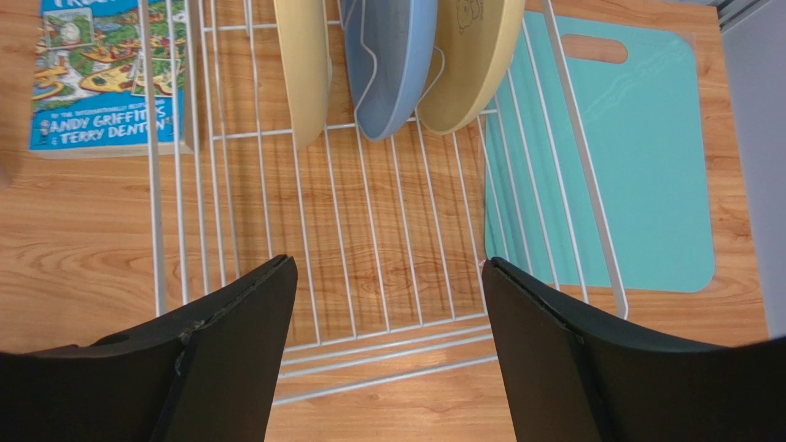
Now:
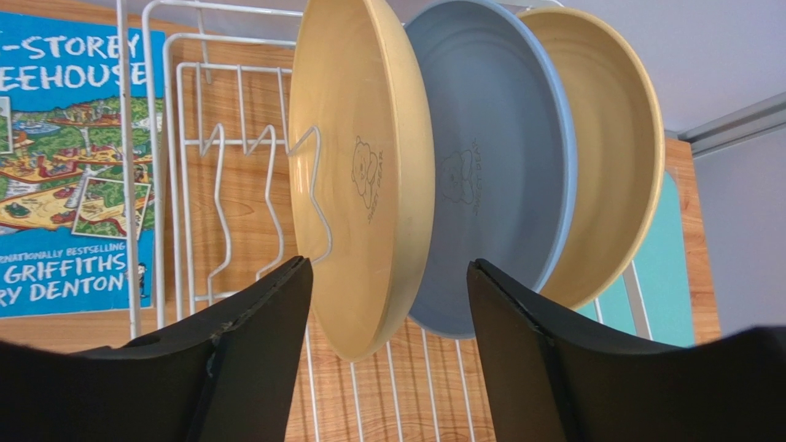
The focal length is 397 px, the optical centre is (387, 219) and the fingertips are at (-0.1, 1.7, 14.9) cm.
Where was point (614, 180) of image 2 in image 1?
out of view
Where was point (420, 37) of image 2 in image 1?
out of view
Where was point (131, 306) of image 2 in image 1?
[172, 140]
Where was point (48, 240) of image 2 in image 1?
[117, 99]
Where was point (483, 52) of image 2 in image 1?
out of view
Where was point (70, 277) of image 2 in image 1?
[132, 122]
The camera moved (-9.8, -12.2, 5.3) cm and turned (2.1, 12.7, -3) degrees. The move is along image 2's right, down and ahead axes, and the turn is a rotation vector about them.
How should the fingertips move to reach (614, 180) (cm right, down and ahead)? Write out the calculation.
In image 1: out of view, so can't triangulate
Estimated depth ≈ 21.0 cm
Right of the camera = (x - centre x) * depth / focal length = (614 - 387) * 21.0 / 397 = 12.0 cm
Down from the camera = (y - centre y) * depth / focal length = (180 - 219) * 21.0 / 397 = -2.1 cm
From the fingertips = (right, down, depth) - fingertips = (12.0, -2.1, 21.0) - (-0.1, 1.7, 14.9) = (12.1, -3.8, 6.1) cm
Would closing now pinch that exact spot? no
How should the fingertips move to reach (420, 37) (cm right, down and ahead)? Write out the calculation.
In image 1: out of view, so can't triangulate
Estimated depth ≈ 23.2 cm
Right of the camera = (x - centre x) * depth / focal length = (420 - 387) * 23.2 / 397 = 1.9 cm
Down from the camera = (y - centre y) * depth / focal length = (37 - 219) * 23.2 / 397 = -10.6 cm
From the fingertips = (right, down, depth) - fingertips = (1.9, -10.6, 23.2) - (-0.1, 1.7, 14.9) = (2.0, -12.3, 8.3) cm
Would closing now pinch that exact spot? no
